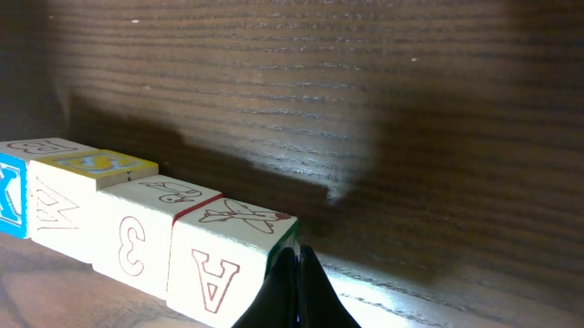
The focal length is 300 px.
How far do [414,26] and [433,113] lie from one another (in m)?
0.03

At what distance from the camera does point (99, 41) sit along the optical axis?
126mm

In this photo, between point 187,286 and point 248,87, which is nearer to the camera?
point 187,286

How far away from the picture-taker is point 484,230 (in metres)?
0.09

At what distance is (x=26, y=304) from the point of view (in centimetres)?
17.2

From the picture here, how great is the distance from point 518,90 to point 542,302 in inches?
2.35

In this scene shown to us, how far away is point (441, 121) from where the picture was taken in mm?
85

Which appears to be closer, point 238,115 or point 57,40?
point 238,115

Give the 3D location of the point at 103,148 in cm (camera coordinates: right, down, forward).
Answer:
(-8.4, -0.6, 13.4)

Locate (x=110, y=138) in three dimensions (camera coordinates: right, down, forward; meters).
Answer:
(-0.080, -0.011, 0.131)

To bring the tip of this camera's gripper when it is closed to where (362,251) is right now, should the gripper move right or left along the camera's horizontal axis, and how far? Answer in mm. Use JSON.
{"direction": "right", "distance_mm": 25}

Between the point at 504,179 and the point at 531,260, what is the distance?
24 millimetres

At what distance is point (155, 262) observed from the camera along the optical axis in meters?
0.09

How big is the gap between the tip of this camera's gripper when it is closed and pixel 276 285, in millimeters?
29

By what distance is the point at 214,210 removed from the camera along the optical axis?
0.315 ft

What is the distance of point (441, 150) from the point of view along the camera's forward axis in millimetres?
86

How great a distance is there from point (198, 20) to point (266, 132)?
0.161ft

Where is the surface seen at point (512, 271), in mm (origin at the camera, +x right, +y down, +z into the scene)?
(64, 32, 84)

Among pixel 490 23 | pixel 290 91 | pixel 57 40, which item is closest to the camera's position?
pixel 490 23

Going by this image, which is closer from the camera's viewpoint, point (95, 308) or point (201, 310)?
point (201, 310)

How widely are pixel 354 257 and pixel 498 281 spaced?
0.04 meters

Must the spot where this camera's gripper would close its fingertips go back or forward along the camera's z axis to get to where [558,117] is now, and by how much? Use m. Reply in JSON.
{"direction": "back", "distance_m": 0.019}

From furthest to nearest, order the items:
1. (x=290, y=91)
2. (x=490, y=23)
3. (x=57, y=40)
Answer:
1. (x=57, y=40)
2. (x=290, y=91)
3. (x=490, y=23)

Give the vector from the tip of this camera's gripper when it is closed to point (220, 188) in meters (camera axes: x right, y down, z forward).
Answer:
(-0.026, -0.025, 0.020)

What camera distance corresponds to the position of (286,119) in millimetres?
102

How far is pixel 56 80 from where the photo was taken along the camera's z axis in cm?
13.9

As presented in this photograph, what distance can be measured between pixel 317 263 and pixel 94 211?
0.233ft
